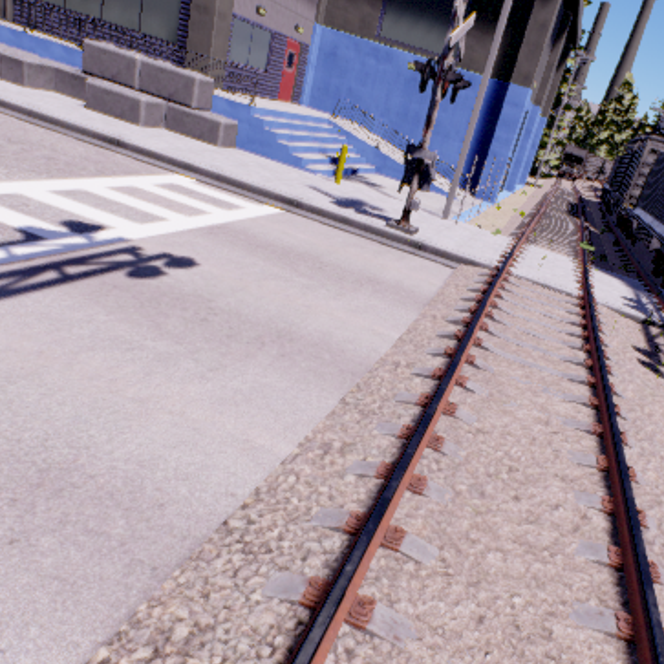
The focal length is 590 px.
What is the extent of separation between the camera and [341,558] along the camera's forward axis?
3.99m

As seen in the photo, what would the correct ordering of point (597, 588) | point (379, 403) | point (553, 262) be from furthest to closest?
point (553, 262) → point (379, 403) → point (597, 588)

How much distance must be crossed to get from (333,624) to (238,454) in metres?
2.15

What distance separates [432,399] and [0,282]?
5133 millimetres

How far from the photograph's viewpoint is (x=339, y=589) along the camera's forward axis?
11.2 ft

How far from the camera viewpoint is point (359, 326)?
878cm

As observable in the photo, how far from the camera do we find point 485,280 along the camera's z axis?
1221 cm

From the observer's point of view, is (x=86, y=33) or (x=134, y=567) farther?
(x=86, y=33)

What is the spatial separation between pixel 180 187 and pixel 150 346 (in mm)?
8467

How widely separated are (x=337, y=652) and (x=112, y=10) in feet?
81.2

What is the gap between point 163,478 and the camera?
4.77 m

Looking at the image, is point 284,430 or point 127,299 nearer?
point 284,430

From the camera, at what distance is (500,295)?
37.3 feet

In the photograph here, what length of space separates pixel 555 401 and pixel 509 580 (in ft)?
12.4

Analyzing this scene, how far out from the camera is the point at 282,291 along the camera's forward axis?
944cm

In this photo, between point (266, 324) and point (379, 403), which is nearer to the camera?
point (379, 403)

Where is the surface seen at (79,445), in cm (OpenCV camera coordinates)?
(-194, 92, 498)

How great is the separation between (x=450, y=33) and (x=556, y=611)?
1253cm

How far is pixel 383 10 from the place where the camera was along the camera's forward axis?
1072 inches

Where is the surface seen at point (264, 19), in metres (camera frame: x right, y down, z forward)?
(-2.32, -11.89, 24.33)

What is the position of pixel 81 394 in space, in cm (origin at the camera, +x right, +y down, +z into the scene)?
(-217, 59, 567)

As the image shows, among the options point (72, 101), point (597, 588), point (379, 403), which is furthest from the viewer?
point (72, 101)

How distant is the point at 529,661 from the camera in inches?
134
